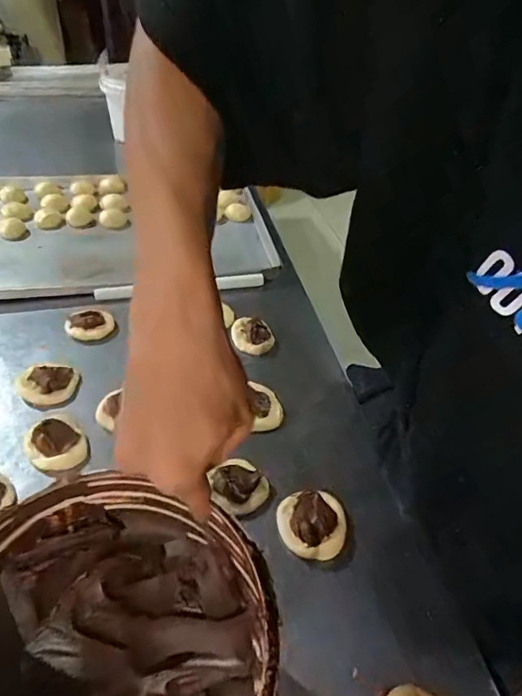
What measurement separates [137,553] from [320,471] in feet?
0.873

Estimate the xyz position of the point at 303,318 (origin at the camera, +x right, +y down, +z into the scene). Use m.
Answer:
(0.067, -0.047, 0.726)

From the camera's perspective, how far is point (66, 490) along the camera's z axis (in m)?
0.349

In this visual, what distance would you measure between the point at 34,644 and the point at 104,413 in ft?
0.948

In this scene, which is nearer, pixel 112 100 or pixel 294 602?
pixel 294 602

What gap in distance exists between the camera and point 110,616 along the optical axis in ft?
1.124

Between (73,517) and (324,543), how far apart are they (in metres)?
0.250

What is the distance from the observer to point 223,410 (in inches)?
10.01

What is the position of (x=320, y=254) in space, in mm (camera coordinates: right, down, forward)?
(80, -128, 616)

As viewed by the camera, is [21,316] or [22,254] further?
[22,254]

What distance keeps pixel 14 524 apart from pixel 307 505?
0.939ft

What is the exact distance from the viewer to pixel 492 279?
9.47 inches

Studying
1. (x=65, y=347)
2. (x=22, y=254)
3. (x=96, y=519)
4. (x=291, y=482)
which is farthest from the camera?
(x=22, y=254)

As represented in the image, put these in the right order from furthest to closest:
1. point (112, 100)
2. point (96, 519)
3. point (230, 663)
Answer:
1. point (112, 100)
2. point (96, 519)
3. point (230, 663)

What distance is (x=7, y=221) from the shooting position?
35.70 inches

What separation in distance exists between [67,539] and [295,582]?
0.236 m

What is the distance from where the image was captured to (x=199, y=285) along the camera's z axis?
25.4 centimetres

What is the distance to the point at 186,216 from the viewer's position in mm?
256

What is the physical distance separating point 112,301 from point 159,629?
0.533 meters

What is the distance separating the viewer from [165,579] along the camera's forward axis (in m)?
0.372

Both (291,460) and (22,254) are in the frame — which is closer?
(291,460)

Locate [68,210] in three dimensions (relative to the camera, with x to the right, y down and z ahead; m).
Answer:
(-0.404, -0.289, 0.939)

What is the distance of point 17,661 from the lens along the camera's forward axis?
317mm
